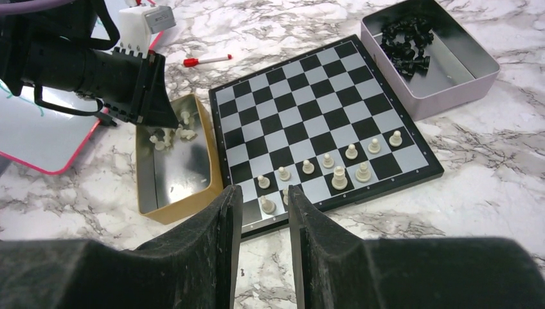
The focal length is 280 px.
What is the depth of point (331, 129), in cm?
40.5
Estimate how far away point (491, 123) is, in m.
0.365
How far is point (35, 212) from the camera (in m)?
0.504
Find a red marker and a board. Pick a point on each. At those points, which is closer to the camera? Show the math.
Red marker: pixel (189, 62), depth ≈ 57.5 cm
Board: pixel (317, 104), depth ≈ 43.2 cm
Comparison: 43.2 < 57.5
Closer to the camera: board
